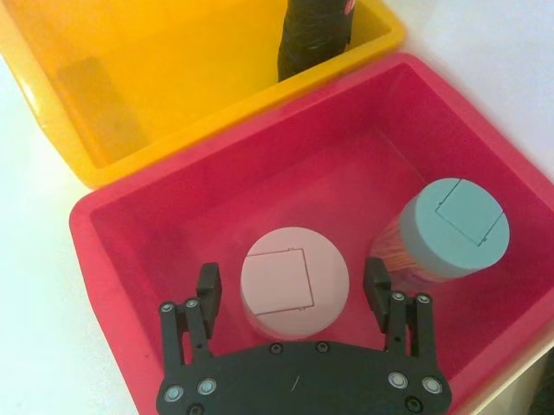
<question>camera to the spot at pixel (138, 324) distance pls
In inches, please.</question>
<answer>around 6.0 inches</answer>
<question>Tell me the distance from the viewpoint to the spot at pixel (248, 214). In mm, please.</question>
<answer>around 248 millimetres</answer>
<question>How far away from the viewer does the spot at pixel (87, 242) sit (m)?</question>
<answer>around 0.165 metres</answer>
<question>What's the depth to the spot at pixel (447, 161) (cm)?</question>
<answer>around 23.8 centimetres</answer>
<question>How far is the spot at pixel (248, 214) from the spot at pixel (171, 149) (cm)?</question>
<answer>around 7.9 centimetres</answer>
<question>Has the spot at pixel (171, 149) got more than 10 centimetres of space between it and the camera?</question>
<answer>yes</answer>
